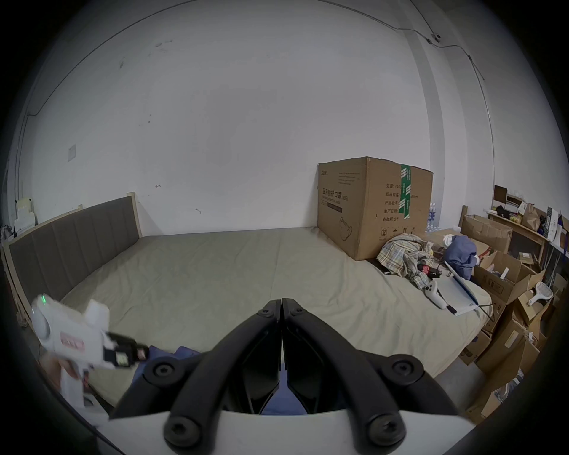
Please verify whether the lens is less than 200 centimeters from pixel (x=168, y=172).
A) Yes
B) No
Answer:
A)
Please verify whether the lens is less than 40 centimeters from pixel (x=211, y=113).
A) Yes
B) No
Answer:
B)
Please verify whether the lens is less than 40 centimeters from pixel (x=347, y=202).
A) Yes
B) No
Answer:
B)
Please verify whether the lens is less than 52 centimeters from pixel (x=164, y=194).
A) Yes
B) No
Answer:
B)
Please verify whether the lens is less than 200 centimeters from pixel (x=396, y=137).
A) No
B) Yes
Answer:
B)
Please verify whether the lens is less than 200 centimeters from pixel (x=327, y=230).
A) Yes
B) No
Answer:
A)
